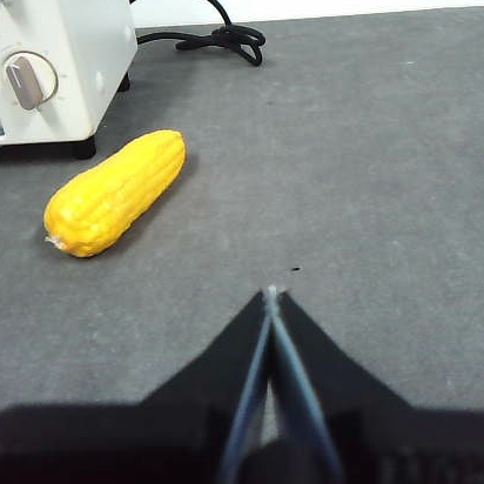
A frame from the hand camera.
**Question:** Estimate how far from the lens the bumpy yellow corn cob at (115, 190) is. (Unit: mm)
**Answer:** 328

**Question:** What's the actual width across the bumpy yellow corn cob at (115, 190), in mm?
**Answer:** 43

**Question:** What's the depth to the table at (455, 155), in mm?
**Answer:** 417

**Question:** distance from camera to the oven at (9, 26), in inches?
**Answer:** 13.8

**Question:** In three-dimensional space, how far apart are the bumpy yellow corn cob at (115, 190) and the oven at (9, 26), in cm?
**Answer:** 13.4

